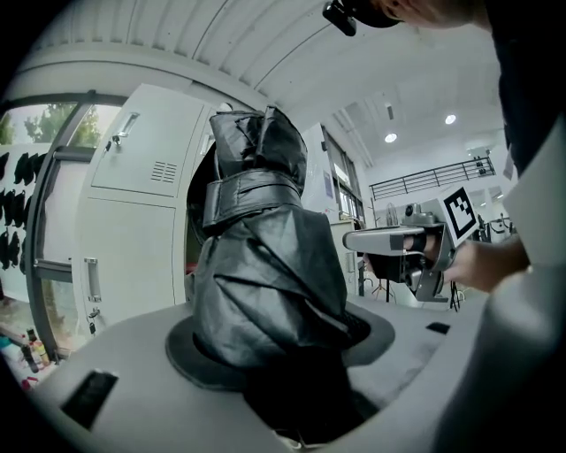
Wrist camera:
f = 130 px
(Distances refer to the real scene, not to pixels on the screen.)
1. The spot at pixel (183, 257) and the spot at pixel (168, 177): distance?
Somewhere around 9.3 inches.
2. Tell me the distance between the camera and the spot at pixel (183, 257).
Roughly 12.4 inches.
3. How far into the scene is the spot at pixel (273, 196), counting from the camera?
Roughly 3.5 inches.
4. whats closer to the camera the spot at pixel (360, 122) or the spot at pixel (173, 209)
The nearer one is the spot at pixel (173, 209).
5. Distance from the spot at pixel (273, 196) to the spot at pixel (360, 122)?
roughly 220.2 inches
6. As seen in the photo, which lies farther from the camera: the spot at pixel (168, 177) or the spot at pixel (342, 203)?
My answer is the spot at pixel (342, 203).
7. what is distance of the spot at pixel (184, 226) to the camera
Roughly 13.0 inches.
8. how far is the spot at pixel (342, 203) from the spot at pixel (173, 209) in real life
It comes to 137.6 inches.
